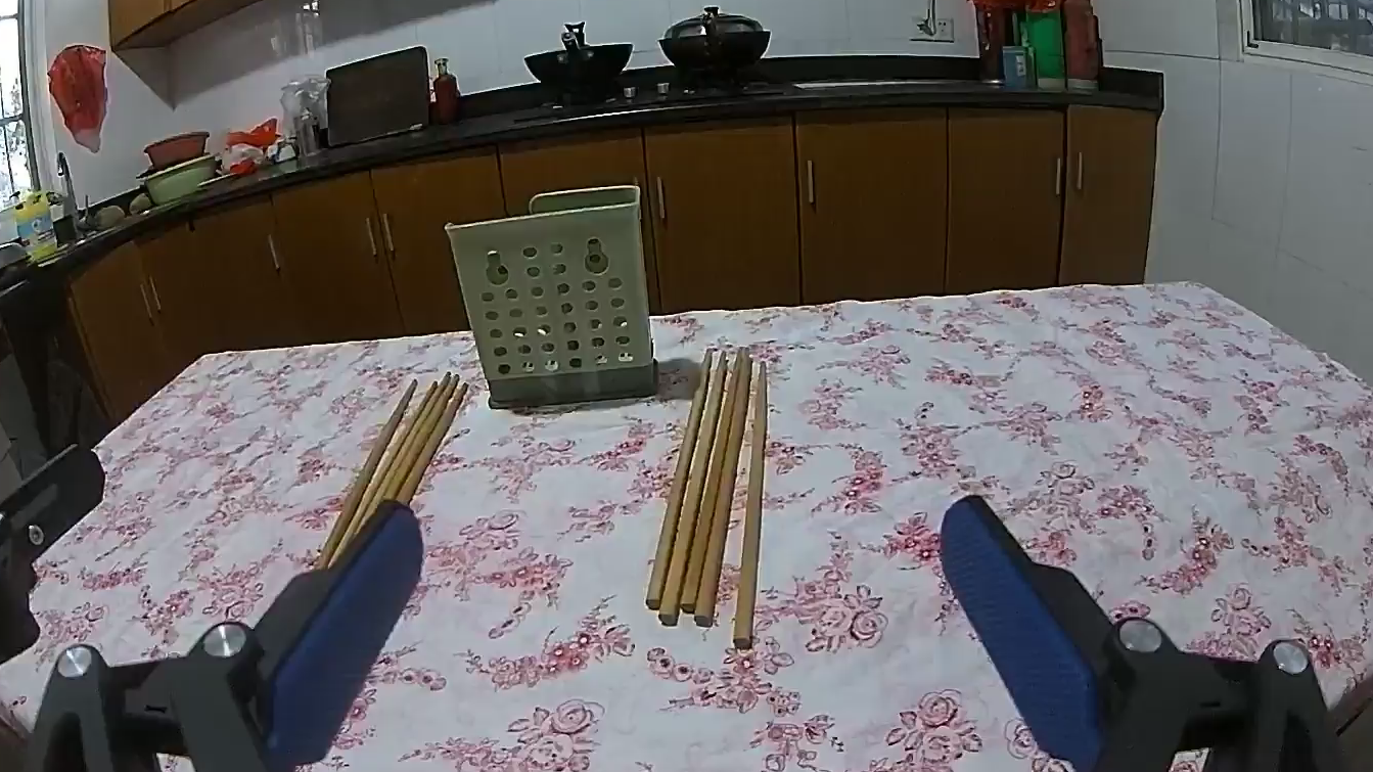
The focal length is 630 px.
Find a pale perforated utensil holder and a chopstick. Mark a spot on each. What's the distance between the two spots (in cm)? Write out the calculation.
Pale perforated utensil holder: pixel (554, 281), depth ≈ 42.3 cm
Chopstick: pixel (759, 429), depth ≈ 40.1 cm
Gap in the image plane ≈ 16.8 cm
Depth gap = 42.3 - 40.1 = 2.2 cm
Straight-line distance = √(gap in the image plane² + depth gap²) = √(16.8² + 2.2²) = 16.9 cm
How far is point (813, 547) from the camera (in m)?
0.30
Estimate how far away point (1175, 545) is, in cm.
24.6
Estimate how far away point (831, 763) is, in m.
0.19
